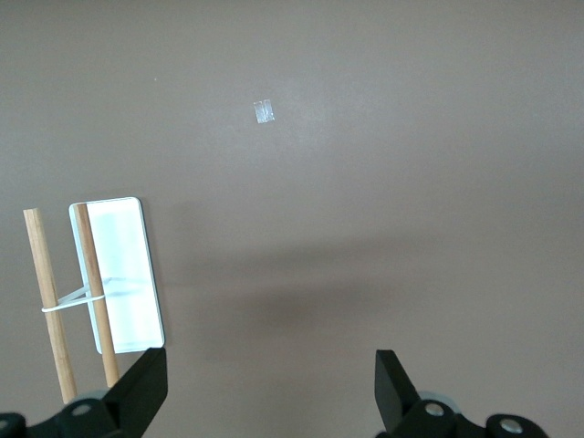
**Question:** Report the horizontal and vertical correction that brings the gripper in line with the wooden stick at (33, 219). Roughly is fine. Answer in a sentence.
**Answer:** 0.28 metres left and 0.05 metres up should do it.

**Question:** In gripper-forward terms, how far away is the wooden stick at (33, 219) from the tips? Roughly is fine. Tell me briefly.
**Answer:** 0.23 metres from the fingertips.

